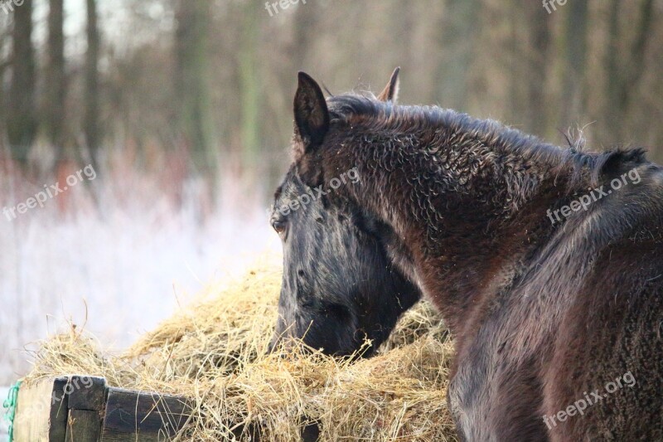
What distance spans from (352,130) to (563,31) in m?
9.09

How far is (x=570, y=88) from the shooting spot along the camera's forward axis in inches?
415

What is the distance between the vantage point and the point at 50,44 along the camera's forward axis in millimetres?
10570

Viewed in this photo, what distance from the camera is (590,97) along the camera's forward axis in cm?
1165

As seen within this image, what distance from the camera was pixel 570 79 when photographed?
10.6m

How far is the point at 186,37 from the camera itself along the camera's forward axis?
13531 mm

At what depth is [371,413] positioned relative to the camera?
255cm

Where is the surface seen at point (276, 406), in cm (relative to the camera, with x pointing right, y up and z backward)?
(-20, -68, -245)

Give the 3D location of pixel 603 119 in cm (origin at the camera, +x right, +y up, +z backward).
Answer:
(458, 172, -1131)

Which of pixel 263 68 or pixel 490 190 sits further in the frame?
pixel 263 68

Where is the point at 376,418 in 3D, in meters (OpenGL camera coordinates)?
(0.17, -0.74, -2.53)

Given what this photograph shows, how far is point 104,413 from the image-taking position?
2.35m

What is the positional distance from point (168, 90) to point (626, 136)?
9074mm

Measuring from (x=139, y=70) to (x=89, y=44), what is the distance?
2.28 metres

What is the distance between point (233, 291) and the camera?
3826 millimetres

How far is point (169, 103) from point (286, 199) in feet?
40.5

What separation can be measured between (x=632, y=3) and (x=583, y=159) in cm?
1094

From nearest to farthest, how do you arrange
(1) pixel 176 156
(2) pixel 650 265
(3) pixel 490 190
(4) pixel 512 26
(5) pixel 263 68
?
(2) pixel 650 265
(3) pixel 490 190
(1) pixel 176 156
(4) pixel 512 26
(5) pixel 263 68

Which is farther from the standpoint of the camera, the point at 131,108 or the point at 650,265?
the point at 131,108

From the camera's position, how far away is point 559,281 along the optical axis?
2.01 m

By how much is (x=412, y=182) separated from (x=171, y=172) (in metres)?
6.87

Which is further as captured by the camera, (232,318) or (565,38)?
(565,38)

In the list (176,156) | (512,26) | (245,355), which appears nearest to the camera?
(245,355)
